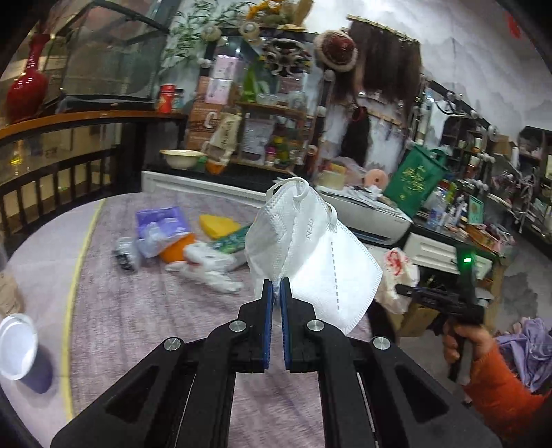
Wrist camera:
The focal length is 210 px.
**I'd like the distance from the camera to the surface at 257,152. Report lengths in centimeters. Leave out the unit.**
95.2

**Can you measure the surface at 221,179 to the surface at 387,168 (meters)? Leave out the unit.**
0.931

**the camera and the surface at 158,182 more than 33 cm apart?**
Yes

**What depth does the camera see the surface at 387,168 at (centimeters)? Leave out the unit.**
109.1

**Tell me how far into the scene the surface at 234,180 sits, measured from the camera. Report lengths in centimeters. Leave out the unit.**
80.8

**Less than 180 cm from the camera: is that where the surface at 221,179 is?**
Yes

